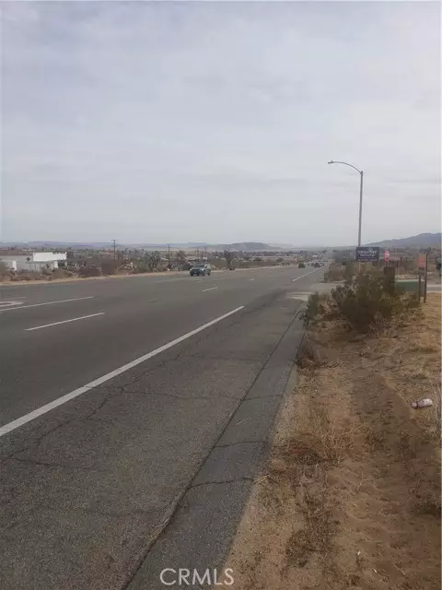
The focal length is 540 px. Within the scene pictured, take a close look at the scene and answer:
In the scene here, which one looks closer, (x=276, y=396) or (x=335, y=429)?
(x=335, y=429)

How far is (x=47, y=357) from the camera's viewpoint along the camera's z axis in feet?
33.0

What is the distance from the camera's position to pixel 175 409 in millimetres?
6992

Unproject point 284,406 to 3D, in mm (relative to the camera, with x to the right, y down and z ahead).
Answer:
(864, 1520, 7363)

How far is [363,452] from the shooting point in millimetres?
5625

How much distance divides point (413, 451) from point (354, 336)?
815 cm

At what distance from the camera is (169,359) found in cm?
1021

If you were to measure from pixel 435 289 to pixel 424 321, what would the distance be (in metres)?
19.0

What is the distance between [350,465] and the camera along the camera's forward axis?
17.4 ft

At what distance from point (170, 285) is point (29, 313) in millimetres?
17884

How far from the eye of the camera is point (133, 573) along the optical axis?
3.45 meters

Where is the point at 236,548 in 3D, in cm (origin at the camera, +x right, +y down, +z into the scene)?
(11, 177, 375)

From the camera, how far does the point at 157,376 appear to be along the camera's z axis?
8.73 meters

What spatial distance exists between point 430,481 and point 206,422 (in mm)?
2717

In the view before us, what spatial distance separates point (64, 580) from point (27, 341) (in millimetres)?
9069

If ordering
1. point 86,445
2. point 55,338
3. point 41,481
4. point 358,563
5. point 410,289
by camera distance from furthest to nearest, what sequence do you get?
point 410,289, point 55,338, point 86,445, point 41,481, point 358,563

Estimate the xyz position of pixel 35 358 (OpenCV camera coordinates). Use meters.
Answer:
(-3.44, 1.17, 9.96)

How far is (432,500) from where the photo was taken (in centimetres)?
441

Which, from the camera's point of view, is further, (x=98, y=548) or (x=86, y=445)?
(x=86, y=445)

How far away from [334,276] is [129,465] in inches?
1699

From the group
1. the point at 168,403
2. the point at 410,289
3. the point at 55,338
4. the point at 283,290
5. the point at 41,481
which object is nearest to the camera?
the point at 41,481

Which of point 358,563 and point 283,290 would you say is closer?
point 358,563

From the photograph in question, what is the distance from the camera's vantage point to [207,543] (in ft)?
12.5
